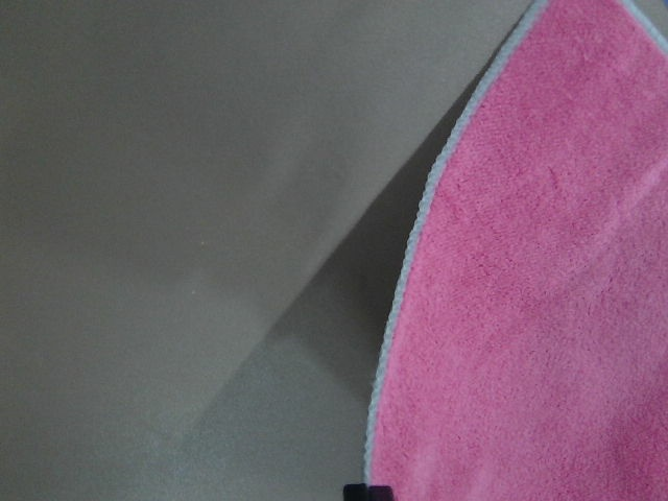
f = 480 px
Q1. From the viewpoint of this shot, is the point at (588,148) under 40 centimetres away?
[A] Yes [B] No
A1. A

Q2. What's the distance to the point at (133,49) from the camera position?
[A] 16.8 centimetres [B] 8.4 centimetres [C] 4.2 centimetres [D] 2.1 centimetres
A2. A

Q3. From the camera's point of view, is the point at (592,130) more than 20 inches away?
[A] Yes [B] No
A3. B

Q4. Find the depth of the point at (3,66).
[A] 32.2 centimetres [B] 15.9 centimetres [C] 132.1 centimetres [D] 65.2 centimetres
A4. B

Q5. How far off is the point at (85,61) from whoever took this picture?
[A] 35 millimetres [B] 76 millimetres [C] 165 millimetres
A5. C

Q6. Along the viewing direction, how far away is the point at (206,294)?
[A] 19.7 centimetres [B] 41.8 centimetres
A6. A

